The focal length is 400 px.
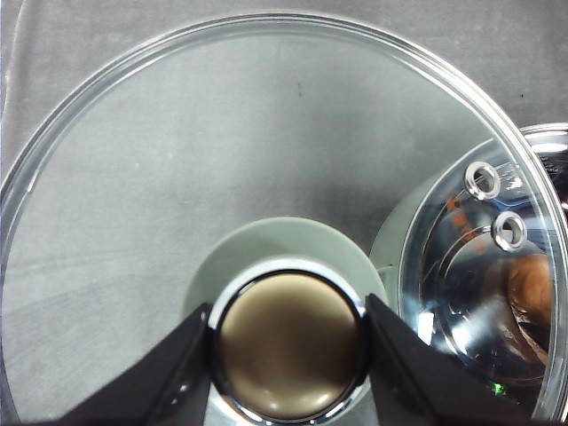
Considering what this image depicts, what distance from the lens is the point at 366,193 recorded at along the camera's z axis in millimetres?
417

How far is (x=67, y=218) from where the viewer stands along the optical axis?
42.1cm

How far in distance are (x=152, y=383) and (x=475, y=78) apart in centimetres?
46.1

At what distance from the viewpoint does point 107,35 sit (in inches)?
18.52

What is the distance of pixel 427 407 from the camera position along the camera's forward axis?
70 mm

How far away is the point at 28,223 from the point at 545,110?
21.82 inches

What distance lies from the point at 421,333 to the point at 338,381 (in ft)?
0.623

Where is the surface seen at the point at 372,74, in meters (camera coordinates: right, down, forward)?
(0.085, -0.152, 0.446)

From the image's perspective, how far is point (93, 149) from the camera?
1.438ft

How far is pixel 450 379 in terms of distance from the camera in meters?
0.079

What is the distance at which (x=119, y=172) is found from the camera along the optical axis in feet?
1.416

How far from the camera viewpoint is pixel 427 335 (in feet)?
0.941

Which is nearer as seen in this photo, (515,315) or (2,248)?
(2,248)

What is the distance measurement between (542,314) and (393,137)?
8.46 inches

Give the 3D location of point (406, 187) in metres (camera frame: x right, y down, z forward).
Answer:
(0.115, -0.026, 0.418)

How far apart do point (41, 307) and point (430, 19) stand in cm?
51.5

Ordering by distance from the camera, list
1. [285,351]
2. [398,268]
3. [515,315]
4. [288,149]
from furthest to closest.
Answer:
[288,149], [515,315], [398,268], [285,351]

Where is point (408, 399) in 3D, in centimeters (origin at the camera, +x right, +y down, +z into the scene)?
(2.1, 3.5, 7.6)

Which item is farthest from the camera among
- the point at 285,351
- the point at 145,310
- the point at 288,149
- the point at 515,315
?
the point at 288,149

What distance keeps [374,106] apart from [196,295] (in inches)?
14.22

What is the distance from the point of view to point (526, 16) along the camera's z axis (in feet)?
1.495

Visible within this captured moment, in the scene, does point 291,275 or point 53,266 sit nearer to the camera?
point 291,275

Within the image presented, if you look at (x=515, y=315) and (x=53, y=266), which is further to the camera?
(x=53, y=266)
